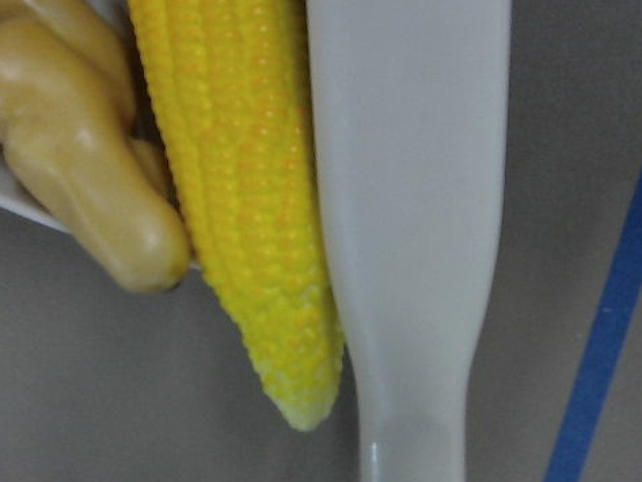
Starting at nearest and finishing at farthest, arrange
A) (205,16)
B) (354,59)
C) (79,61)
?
(354,59), (205,16), (79,61)

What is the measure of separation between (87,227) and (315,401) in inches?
2.62

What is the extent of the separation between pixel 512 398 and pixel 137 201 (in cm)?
12.8

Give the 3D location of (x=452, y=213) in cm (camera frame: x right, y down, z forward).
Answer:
(2.4, -0.5, 11.5)

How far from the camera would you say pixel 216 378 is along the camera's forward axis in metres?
0.220

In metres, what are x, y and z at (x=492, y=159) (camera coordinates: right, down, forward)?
(0.032, -0.015, 0.114)

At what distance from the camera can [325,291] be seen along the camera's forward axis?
0.138 metres

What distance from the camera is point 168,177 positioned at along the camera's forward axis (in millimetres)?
157

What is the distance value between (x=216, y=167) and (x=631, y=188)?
0.391ft

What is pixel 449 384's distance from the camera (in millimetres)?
122

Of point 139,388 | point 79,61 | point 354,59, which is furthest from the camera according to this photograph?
point 139,388

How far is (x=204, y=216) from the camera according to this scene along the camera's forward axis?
142mm

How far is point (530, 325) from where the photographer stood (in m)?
0.191

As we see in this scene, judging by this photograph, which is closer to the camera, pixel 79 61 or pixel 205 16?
pixel 205 16

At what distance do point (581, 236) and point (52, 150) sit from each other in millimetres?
145

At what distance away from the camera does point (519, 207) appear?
7.29 inches

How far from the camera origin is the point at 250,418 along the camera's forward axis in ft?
0.722

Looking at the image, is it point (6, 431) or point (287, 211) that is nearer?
point (287, 211)

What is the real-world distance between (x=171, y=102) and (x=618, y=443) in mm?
164

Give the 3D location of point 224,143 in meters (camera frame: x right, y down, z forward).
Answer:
(-0.021, -0.021, 0.136)

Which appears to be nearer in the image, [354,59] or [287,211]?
[354,59]

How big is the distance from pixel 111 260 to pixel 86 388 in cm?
10.4

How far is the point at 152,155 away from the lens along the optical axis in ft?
0.516
